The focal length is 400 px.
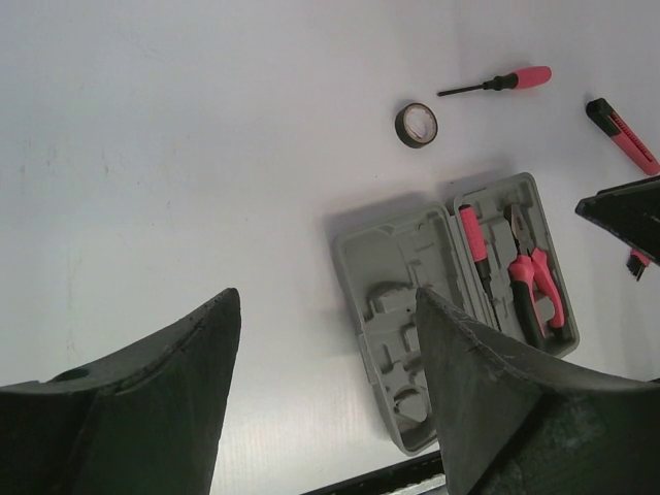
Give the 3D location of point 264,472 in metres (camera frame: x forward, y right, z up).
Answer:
(0.309, -0.053, -0.174)

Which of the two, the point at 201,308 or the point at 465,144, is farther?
the point at 465,144

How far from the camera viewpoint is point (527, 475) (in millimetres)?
71

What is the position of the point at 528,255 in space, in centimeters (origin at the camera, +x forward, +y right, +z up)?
(42.2, 20.7, -0.7)

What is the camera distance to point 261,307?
319 millimetres

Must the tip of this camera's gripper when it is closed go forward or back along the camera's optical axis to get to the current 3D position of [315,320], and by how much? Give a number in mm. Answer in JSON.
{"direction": "forward", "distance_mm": 188}

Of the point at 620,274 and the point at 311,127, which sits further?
the point at 620,274

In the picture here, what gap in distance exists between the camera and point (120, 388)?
66 mm

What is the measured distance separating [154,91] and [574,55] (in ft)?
1.698

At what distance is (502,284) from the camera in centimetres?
41.0

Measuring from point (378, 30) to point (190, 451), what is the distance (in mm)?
402

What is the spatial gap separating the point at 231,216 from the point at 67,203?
0.363 feet

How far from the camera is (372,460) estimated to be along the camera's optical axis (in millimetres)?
348

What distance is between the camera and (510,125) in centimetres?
45.6

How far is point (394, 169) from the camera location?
1.258 feet

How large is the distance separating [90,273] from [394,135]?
0.927ft

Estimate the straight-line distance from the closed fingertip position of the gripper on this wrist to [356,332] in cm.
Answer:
20.5

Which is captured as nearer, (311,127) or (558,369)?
(558,369)

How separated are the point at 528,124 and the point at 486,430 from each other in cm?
47.0

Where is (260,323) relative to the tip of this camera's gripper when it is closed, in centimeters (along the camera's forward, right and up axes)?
(16.8, -5.5, -4.1)

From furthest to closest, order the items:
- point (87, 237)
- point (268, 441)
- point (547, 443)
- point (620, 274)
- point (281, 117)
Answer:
1. point (620, 274)
2. point (281, 117)
3. point (268, 441)
4. point (87, 237)
5. point (547, 443)

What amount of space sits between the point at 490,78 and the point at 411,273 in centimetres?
25.1

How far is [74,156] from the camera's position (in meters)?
0.274

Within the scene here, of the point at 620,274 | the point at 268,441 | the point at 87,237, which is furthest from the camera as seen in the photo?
the point at 620,274

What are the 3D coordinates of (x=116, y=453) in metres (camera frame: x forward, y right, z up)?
(0.065, -0.036, -0.034)

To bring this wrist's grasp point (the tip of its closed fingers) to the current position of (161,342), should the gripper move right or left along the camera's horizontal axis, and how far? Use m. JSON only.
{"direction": "left", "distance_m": 0.038}

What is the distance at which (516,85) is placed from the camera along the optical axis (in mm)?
445
